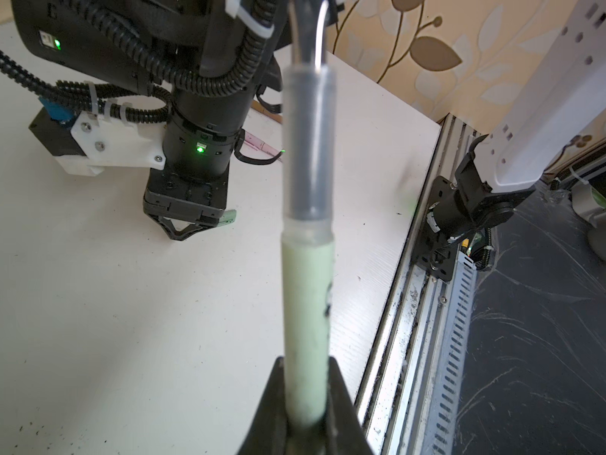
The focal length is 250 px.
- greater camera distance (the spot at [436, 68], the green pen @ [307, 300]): The spot at [436, 68]
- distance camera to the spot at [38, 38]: 13.4cm
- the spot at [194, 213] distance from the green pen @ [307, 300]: 20.1cm
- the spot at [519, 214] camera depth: 51.8cm
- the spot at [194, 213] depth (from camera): 23.1cm
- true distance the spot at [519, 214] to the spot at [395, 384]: 43.8cm
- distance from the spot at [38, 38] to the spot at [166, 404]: 29.1cm
